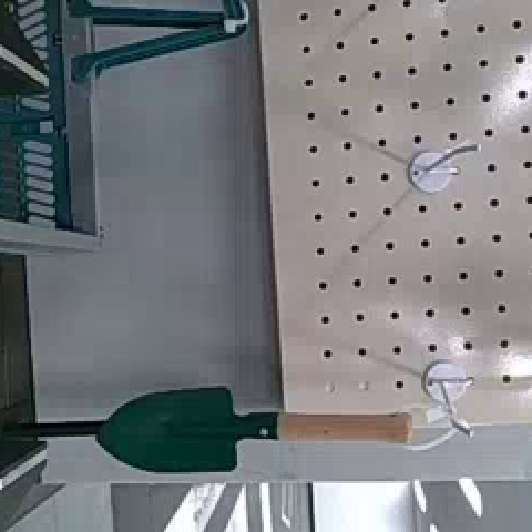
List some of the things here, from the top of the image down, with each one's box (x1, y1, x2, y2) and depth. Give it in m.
1. white hook: [410, 142, 481, 193]; 0.393 m
2. green garden trowel: [4, 388, 412, 472]; 0.322 m

